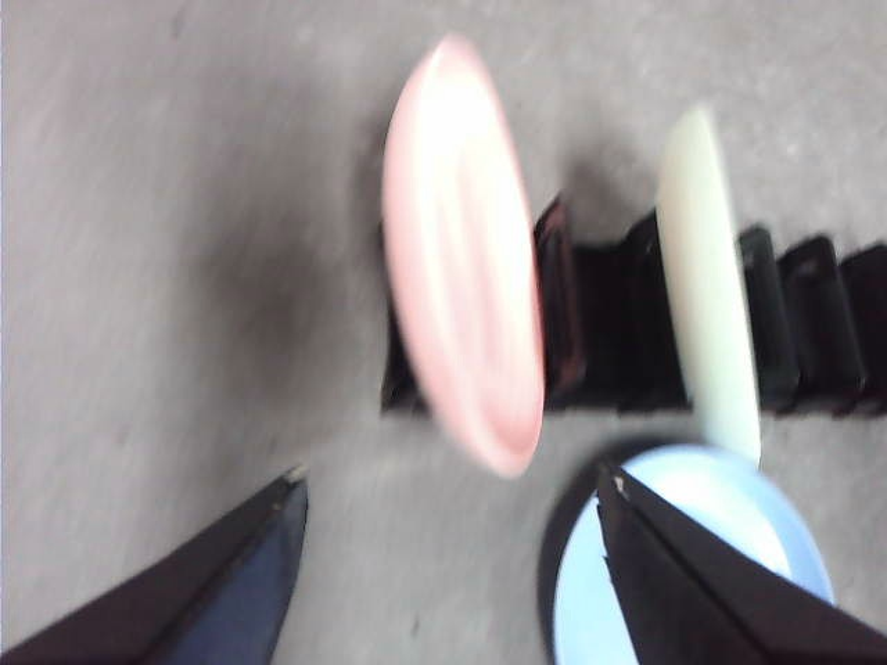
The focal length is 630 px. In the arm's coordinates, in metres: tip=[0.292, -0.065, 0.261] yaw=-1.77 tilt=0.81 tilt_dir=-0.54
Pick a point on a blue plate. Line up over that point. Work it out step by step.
Blue plate: at (718, 488)
Going straight down, the gripper lands at: (311, 556)
Error right in the picture ≈ 0.256 m
Error up in the picture ≈ 0.044 m
Picture right, in the arm's axes = (cos(yaw), sin(yaw)) = (cos(-1.77), sin(-1.77)) = (-0.198, -0.980)
Picture up, in the arm's axes = (-sin(yaw), cos(yaw)) = (0.980, -0.198)
Move = error right × picture right + error up × picture up = 0.256 × (-0.198, -0.980) + 0.044 × (0.980, -0.198) = (-0.008, -0.260) m
New position = tip + move = (0.292, -0.065) + (-0.008, -0.260) = (0.284, -0.325) m
Distance to move = √((-0.008)² + (-0.260)²) = 0.260 m
Lined up already (within 0.02 m)? 0.260 ≥ 0.02, so no
